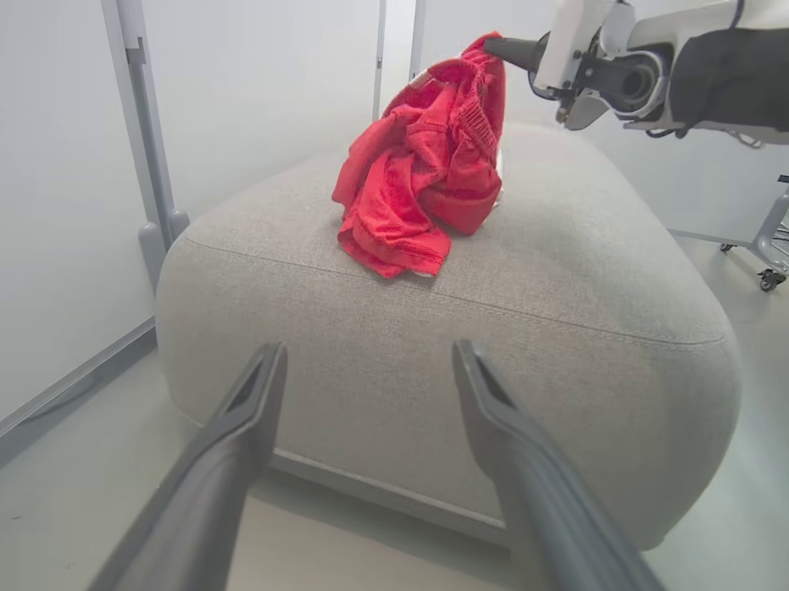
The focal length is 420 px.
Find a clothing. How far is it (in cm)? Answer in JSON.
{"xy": [419, 176], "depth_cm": 34.4}
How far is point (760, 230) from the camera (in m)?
1.293
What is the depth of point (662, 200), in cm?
137.1
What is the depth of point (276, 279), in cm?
37.5
